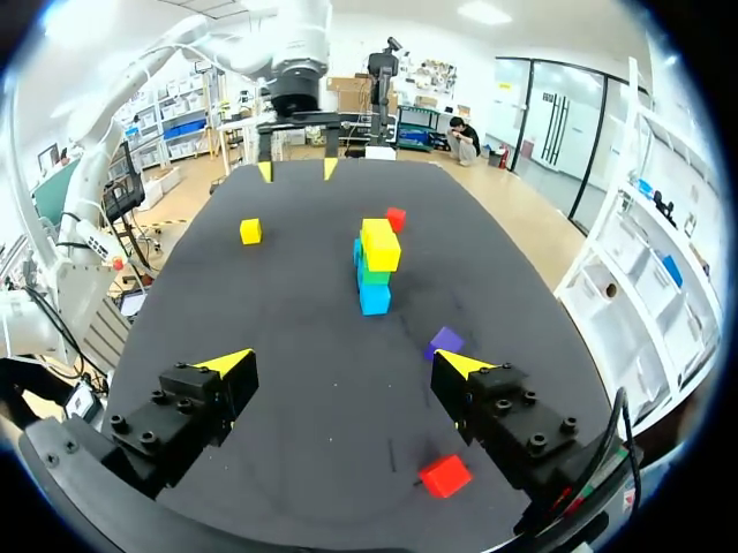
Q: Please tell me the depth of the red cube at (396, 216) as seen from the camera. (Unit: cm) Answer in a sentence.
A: The camera is separated from the red cube at (396, 216) by 41.3 centimeters.
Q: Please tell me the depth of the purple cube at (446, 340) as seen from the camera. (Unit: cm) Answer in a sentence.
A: The camera is separated from the purple cube at (446, 340) by 23.2 centimeters.
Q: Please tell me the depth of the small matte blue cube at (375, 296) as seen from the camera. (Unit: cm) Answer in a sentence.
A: The camera is separated from the small matte blue cube at (375, 296) by 27.6 centimeters.
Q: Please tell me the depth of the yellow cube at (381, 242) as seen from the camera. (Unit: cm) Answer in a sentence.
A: The camera is separated from the yellow cube at (381, 242) by 25.1 centimeters.
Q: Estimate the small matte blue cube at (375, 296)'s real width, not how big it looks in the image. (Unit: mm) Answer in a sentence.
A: The small matte blue cube at (375, 296) has a width of 35 millimeters.
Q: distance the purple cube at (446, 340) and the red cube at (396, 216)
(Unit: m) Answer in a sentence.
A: The direct distance between the purple cube at (446, 340) and the red cube at (396, 216) works out to 0.246 meters.
